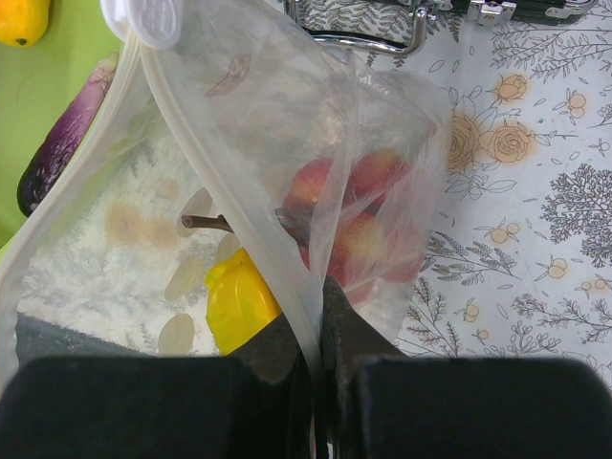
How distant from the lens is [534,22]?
27.2 centimetres

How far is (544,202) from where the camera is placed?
0.289 metres

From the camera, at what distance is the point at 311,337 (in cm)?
9.1

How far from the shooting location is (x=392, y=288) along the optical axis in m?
0.312

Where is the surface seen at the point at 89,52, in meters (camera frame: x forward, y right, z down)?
(0.369, -0.190, -0.156)

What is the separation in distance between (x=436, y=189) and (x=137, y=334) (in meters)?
0.294

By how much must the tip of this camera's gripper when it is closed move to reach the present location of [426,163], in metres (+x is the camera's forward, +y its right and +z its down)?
(0.145, 0.082, -0.068)

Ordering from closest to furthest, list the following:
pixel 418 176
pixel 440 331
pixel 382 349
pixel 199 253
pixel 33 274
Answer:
pixel 382 349, pixel 418 176, pixel 440 331, pixel 199 253, pixel 33 274

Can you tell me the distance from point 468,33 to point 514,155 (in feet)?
0.308

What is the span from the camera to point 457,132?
301 millimetres

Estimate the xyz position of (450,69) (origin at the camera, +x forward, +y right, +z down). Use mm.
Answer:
(298, 106, -117)

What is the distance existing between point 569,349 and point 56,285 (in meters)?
0.448

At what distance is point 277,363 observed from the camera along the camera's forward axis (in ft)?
0.245

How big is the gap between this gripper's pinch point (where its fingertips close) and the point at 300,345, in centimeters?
6.3

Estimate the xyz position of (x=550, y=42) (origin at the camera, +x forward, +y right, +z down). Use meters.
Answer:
(0.280, 0.170, -0.130)

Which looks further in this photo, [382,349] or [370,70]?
[370,70]

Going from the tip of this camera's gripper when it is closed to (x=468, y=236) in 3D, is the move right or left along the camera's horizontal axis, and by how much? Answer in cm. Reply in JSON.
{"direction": "right", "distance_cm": 11.6}

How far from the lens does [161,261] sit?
1.222 feet

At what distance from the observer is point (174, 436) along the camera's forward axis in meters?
0.031

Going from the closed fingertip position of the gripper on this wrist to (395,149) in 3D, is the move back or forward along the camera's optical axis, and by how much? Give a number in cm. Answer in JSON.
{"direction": "forward", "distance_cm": 13.8}

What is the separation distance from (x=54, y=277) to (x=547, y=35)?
0.464 m

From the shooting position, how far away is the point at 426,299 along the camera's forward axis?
316 mm

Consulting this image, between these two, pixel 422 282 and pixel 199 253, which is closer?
pixel 422 282

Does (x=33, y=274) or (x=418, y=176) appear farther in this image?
(x=33, y=274)

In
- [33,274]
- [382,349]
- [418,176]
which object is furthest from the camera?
[33,274]

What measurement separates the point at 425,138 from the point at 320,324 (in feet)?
0.744
